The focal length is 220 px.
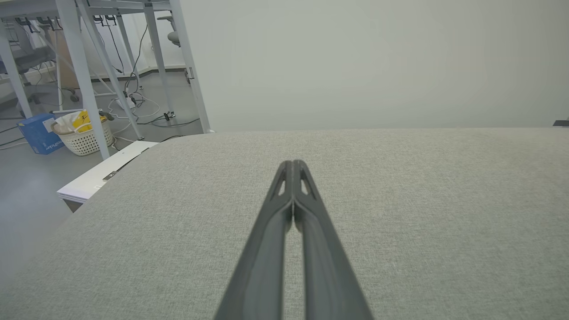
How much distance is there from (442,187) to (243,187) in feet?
0.898

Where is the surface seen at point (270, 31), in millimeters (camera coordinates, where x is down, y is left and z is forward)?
(-328, 38, 585)

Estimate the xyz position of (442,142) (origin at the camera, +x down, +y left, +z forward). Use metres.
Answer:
(-0.018, -0.294, 0.397)

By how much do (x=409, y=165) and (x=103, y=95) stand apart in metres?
2.824

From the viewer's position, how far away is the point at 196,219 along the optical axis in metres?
0.273

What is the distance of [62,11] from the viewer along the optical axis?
2.361 ft

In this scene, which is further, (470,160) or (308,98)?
(308,98)

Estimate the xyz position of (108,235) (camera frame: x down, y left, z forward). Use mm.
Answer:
(106, 221, 263)

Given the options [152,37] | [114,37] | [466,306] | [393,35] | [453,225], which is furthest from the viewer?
[114,37]

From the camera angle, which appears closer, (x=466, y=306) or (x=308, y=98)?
(x=466, y=306)

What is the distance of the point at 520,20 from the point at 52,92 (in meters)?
3.545

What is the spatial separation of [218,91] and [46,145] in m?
1.354

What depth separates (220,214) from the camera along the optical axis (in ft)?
0.904

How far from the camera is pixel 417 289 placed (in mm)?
190

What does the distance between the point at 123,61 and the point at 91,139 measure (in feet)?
5.182

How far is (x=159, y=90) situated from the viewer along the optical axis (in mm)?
2259

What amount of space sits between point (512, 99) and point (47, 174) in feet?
6.737

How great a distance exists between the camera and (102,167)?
2.473ft

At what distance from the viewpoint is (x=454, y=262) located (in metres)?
0.205

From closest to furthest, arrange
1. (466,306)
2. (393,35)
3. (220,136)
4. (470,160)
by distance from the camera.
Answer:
(466,306)
(470,160)
(220,136)
(393,35)

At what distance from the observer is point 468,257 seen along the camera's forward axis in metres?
0.208

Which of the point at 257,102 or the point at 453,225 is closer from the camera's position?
the point at 453,225

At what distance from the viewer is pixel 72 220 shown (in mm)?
301
